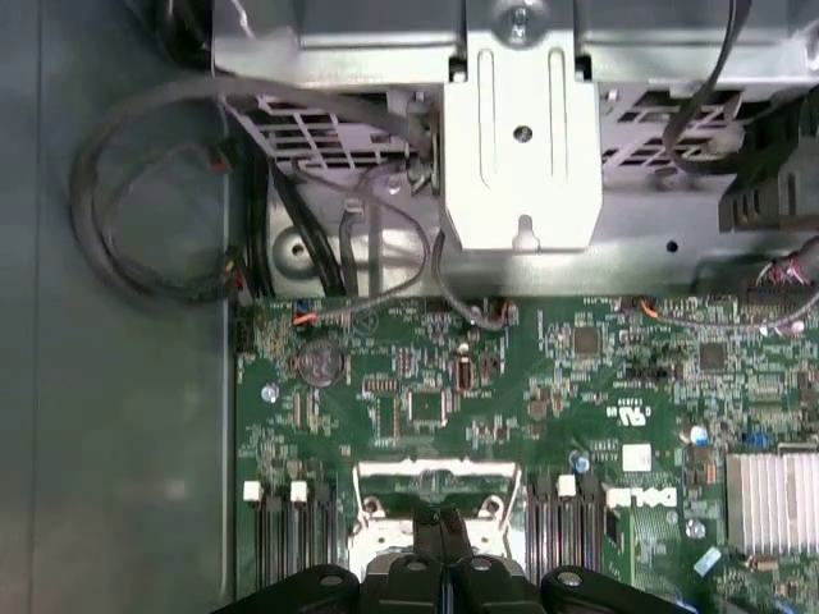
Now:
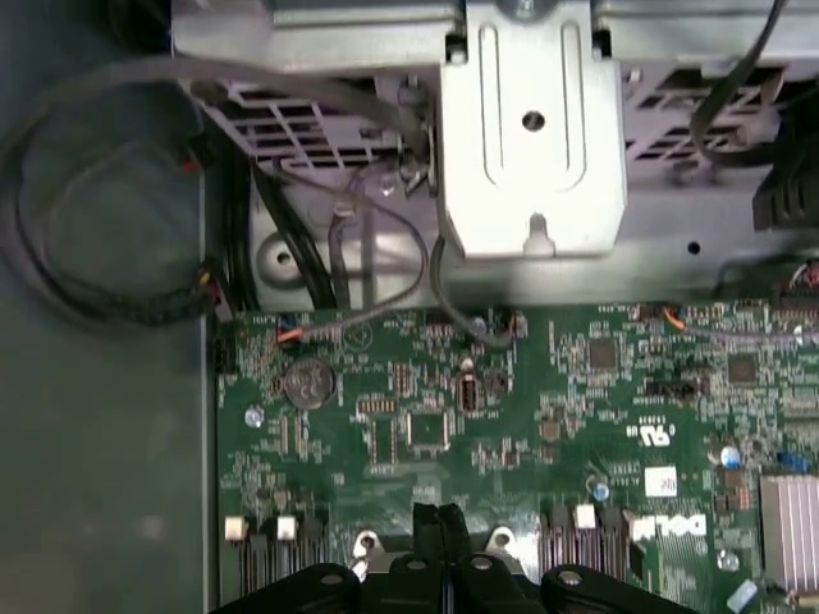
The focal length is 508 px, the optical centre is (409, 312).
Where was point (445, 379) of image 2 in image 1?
[444, 361]
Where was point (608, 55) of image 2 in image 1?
[589, 78]
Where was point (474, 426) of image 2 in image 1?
[468, 404]
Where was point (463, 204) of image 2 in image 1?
[461, 203]
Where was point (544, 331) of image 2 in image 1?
[533, 320]
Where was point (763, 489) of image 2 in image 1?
[728, 465]
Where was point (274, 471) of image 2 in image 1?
[287, 442]
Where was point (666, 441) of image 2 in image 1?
[642, 421]
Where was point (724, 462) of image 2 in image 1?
[694, 440]
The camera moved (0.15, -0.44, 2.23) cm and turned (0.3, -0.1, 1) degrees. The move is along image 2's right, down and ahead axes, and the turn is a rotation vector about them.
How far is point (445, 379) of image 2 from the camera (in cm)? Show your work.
Match in image 1: (444, 361)
Lens distortion: small
With the camera's turn undone = (444, 361) rotated by (-0.3, 0.1, -1) degrees = (446, 363)
Disparity in y = 363 - 379 = -16 px
Pixels from centre = 363 - 312 = 51 px
Depth = (focal length * move down - pixels from centre * move ahead) / disparity = (508 * (-0.44) - 51 * 2.23) / (-16) = (-223.52 - 113.73) / (-16) = -337.25 / (-16) = 21.1 cm
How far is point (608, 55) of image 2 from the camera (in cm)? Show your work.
Match in image 1: (589, 78)
Lens distortion: small
With the camera's turn undone = (589, 78) rotated by (-0.3, 0.1, -1) degrees = (585, 78)
Disparity in x = 585 - 608 = -23 px
Pixels from centre = 585 - 409 = 176 px
Depth = (focal length * move right - pixels from centre * move ahead) / disparity = (508 * 0.15 - 176 * 2.23) / (-23) = (76.2 - 392.48) / (-23) = -316.28 / (-23) = 13.8 cm
